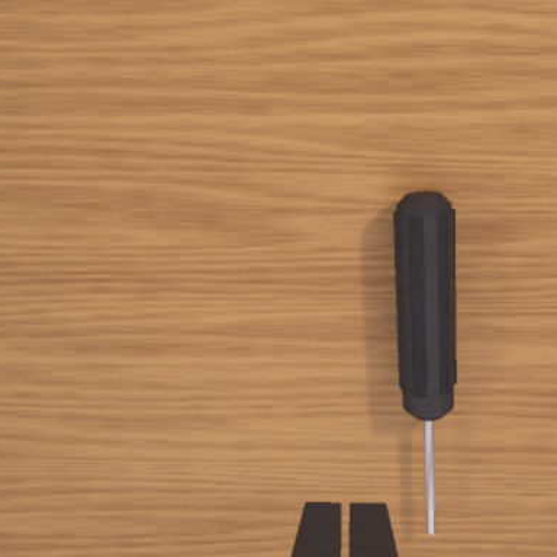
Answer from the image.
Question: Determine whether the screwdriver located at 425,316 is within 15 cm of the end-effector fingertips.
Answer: Yes.

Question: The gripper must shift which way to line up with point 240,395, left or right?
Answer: left

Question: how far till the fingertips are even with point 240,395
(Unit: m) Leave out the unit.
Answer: 0.125

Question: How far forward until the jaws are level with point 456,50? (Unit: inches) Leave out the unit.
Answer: 4.9

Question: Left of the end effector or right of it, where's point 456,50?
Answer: right

